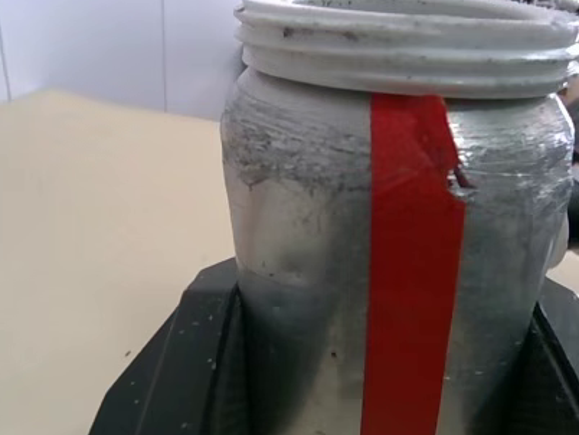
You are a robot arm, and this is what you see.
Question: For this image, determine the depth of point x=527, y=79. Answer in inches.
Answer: approximately 2.4 in

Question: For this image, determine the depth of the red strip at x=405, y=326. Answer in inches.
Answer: approximately 2.5 in

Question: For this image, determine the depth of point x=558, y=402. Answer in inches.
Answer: approximately 2.5 in

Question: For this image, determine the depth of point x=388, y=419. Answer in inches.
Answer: approximately 2.7 in

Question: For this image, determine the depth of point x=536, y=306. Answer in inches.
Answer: approximately 2.9 in

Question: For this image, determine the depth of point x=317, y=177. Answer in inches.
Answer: approximately 2.4 in

